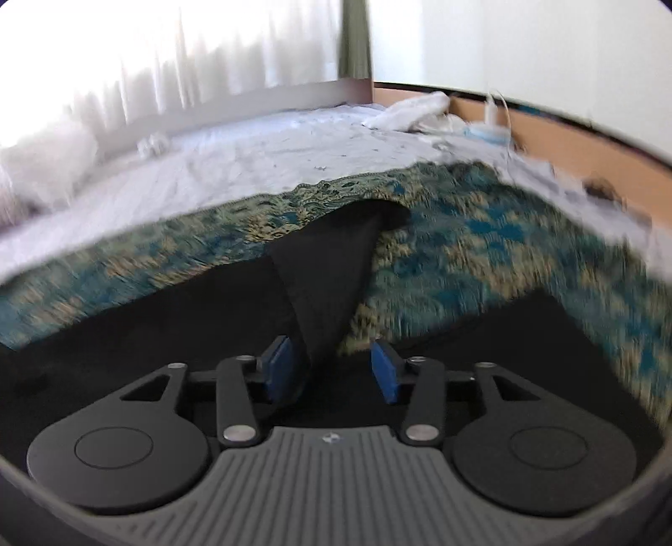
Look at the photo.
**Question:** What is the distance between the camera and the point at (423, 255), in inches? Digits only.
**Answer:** 13.3

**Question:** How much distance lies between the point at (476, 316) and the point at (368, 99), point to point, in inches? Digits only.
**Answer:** 60.8

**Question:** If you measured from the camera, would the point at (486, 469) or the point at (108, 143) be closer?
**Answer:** point at (486, 469)

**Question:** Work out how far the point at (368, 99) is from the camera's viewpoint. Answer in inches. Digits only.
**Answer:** 58.4

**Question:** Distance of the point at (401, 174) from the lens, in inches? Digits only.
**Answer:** 21.7

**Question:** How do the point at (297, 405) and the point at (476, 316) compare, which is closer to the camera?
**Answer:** point at (297, 405)

